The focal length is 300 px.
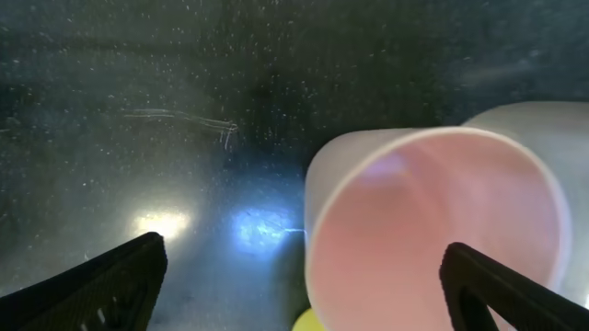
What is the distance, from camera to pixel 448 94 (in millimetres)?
164

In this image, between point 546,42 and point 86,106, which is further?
point 546,42

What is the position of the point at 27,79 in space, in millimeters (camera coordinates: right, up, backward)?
(-121, 40, -137)

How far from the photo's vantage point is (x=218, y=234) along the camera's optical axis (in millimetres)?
163

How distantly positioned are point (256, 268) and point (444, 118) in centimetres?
13.6

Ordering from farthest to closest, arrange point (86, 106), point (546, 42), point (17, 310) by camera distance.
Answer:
1. point (546, 42)
2. point (86, 106)
3. point (17, 310)

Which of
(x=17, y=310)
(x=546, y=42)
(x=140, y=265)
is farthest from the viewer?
(x=546, y=42)

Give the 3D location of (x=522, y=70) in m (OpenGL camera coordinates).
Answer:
(0.132, 0.054, -0.166)

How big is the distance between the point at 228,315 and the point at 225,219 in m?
0.06

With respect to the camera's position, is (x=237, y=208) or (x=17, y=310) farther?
(x=237, y=208)

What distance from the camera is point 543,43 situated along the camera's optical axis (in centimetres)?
16.5

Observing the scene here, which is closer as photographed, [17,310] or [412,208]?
[17,310]

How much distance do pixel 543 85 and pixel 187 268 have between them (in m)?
0.23

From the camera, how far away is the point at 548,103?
17.1 centimetres

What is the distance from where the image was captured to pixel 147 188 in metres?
0.15

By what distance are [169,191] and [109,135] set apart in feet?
0.13

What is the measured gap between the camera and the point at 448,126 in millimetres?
167

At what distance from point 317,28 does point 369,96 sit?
4.4 cm

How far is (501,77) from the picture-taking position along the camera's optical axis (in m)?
0.17

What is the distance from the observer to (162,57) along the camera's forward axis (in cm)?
14.3

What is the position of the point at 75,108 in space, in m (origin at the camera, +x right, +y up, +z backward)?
(-0.102, 0.028, -0.143)

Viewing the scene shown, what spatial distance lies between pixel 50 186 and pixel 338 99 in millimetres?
152

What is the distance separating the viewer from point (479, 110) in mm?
168
